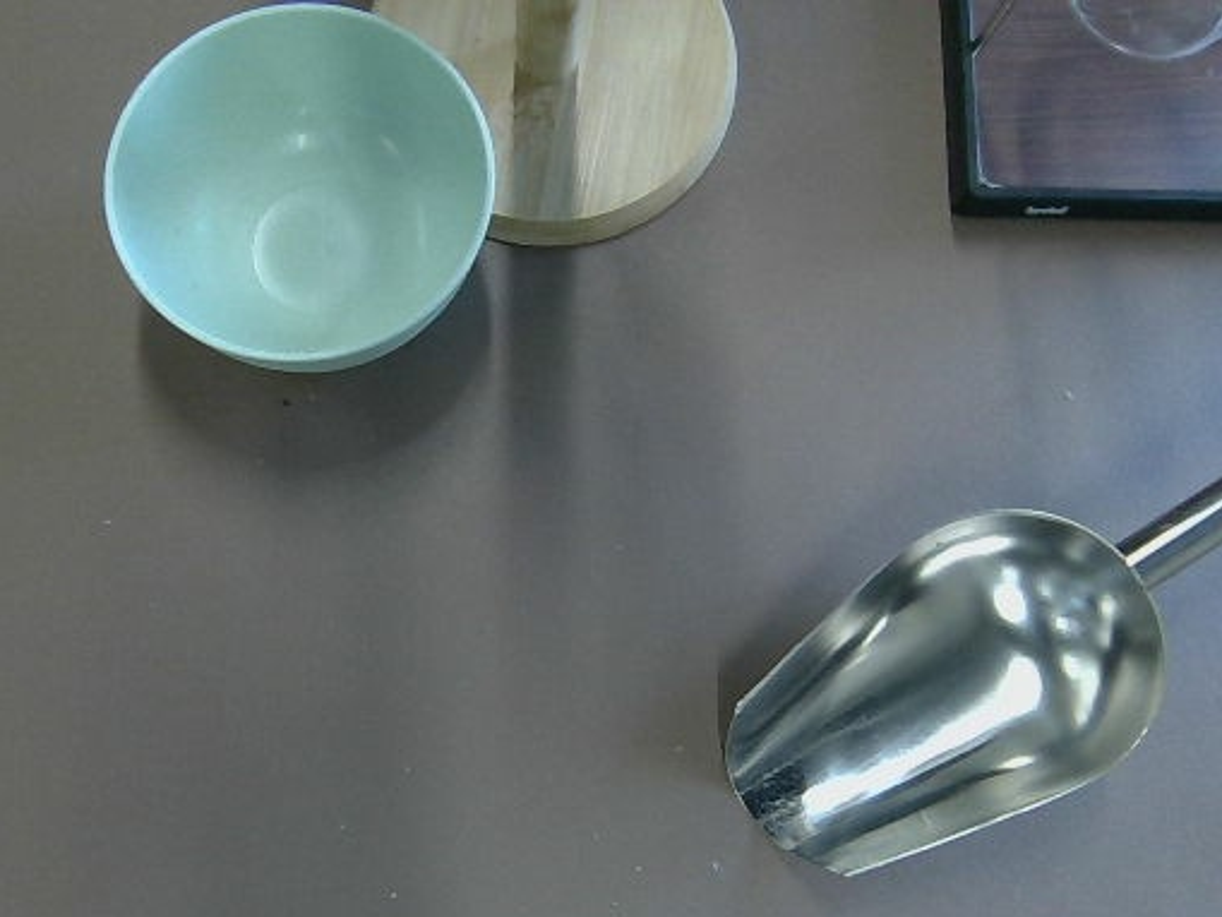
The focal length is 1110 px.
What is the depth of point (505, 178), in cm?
43.4
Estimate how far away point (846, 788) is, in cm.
38.6
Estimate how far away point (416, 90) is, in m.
0.40
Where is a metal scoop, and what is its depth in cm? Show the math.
Position in the image: (987, 673)
Edge pixels: (959, 521), (1065, 794)
Apparent span = sqrt((1065 - 959)^2 + (794 - 521)^2) = 293 px
Actual span ≈ 9.8 cm
Depth = focal length * actual span / apparent span = 1110 * 9.8 / 293 = 37.1 cm
